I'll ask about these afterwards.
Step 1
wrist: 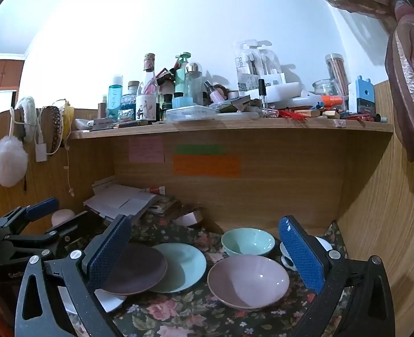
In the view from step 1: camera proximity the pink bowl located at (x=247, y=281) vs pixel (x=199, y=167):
the pink bowl located at (x=247, y=281)
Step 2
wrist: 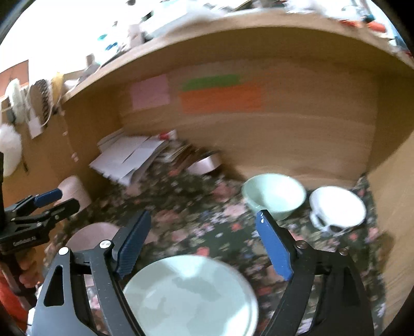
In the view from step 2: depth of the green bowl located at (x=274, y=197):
14.8 inches
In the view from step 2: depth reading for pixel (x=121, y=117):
19.4 inches
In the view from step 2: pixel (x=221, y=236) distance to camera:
11.9 inches
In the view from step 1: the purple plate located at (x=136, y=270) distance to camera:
13.7 inches
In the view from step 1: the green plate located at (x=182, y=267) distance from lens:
15.1 inches
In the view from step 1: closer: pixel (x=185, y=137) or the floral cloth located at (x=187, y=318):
the floral cloth located at (x=187, y=318)
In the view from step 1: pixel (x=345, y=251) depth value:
11.8 inches
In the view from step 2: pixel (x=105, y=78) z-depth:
8.2 inches
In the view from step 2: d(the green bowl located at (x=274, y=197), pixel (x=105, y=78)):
17.9 inches
